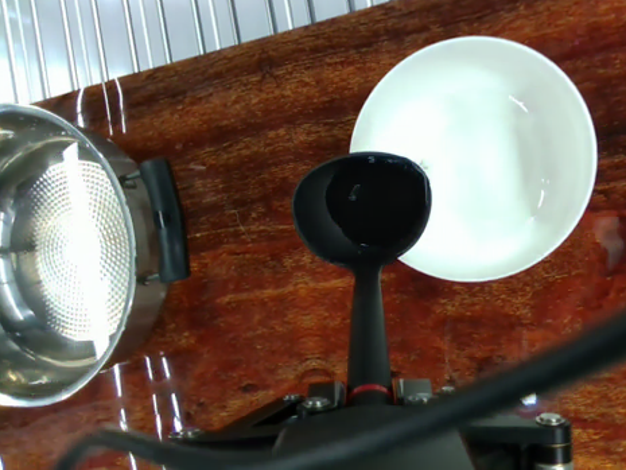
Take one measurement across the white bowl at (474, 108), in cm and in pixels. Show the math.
Physical size ≈ 17.9 cm
Edges: (430, 46), (531, 264)
Apparent size = √((531 - 430)² + (264 - 46)²) = 240 px
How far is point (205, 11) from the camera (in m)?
0.612
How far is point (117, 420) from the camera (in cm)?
67.1
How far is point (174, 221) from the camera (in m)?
0.505
